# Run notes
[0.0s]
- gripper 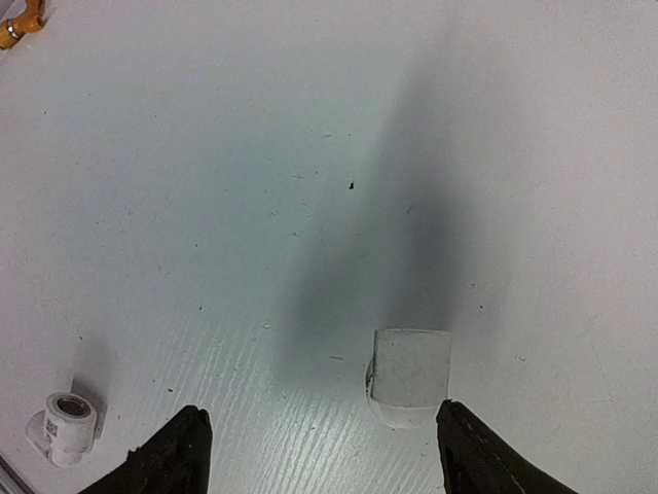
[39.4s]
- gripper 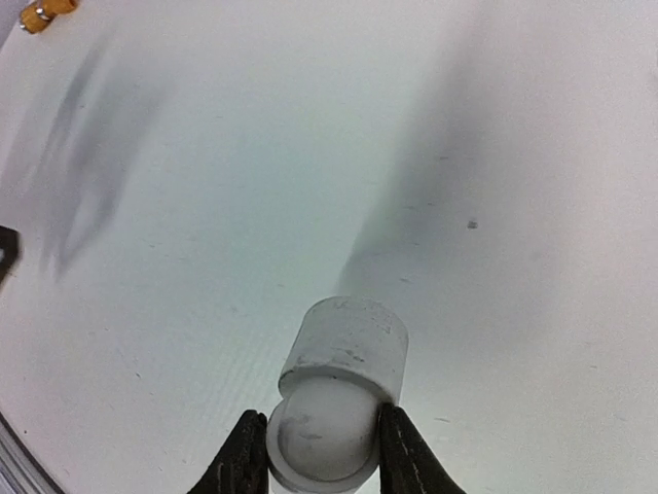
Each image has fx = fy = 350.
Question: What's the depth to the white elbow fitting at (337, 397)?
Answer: 80 millimetres

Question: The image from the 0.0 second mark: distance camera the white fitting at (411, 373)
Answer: 131 millimetres

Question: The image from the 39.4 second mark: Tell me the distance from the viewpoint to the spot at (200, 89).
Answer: 204 millimetres

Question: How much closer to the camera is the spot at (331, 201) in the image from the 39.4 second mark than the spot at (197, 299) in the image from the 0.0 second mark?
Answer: 27 millimetres

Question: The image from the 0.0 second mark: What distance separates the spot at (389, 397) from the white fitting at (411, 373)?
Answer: 13 millimetres

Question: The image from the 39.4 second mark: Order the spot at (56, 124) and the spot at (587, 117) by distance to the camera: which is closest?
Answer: The spot at (587, 117)

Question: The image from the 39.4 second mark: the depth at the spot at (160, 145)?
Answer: 207 millimetres

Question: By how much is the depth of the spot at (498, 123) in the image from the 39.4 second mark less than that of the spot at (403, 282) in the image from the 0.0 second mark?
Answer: 31 millimetres

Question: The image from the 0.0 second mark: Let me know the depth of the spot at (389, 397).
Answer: 132 millimetres

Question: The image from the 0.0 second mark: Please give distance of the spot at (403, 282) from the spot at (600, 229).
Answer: 139 millimetres

